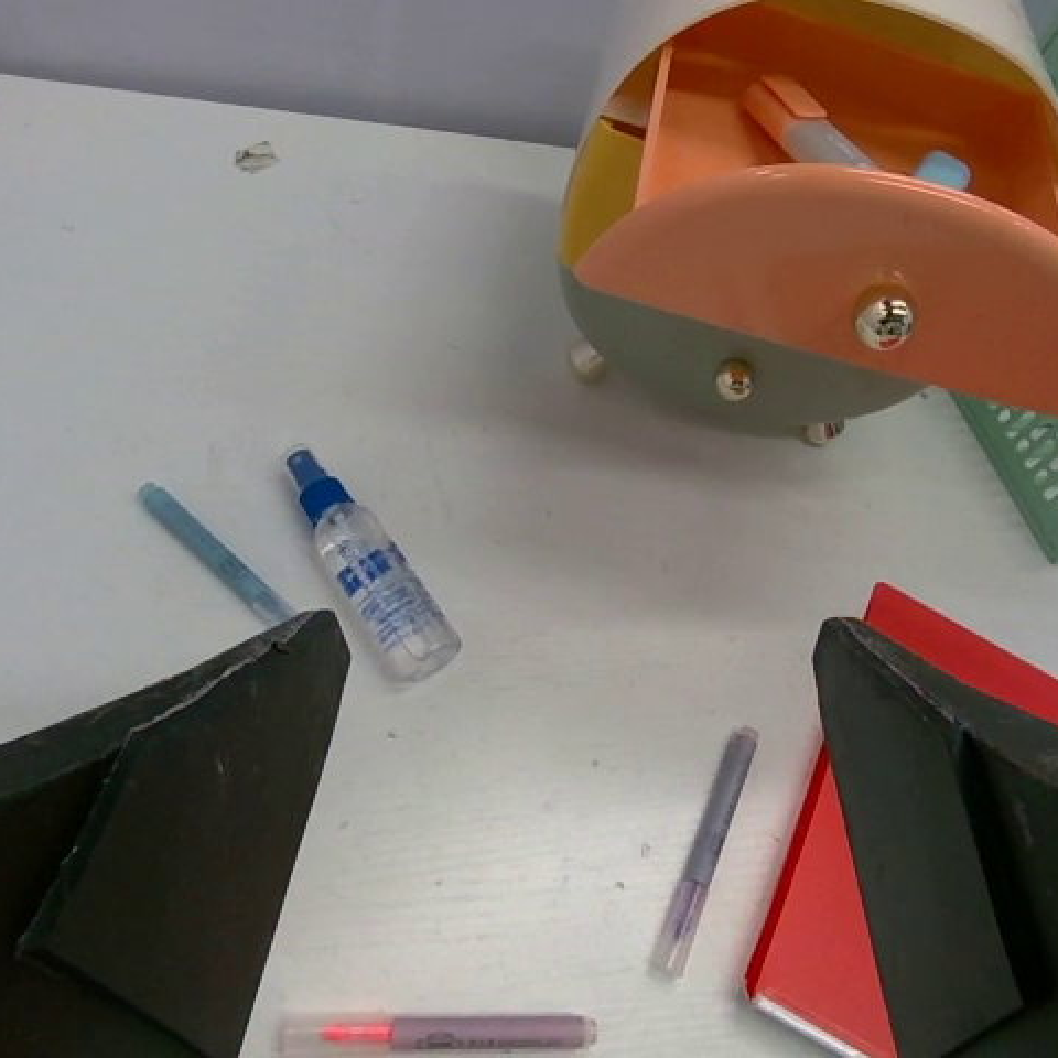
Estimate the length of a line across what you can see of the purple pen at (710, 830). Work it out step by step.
True size: about 11.8 cm
Endpoints: (663, 974), (745, 728)
Apparent size = sqrt((745 - 663)^2 + (974 - 728)^2) = 259 px
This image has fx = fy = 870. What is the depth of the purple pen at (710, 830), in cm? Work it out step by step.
Depth = focal length * true size / apparent size = 870 * 11.8 / 259 = 39.6 cm
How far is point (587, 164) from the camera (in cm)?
37.7
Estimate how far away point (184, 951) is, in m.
0.097
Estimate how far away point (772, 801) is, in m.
0.421
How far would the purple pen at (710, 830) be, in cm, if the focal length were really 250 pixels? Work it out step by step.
Depth = focal length * true size / apparent size = 250 * 11.8 / 259 = 11.4 cm
